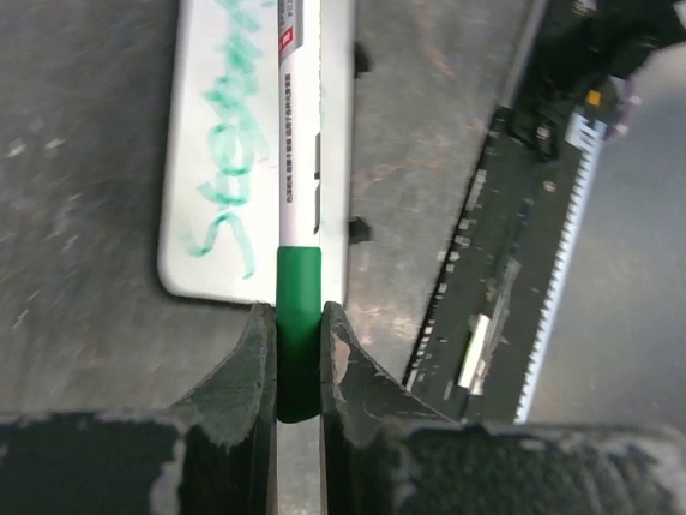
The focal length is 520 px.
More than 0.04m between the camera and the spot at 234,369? yep
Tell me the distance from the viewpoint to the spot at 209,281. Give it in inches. 10in
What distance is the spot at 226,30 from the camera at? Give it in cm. 28cm
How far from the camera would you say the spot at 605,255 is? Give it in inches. 22in
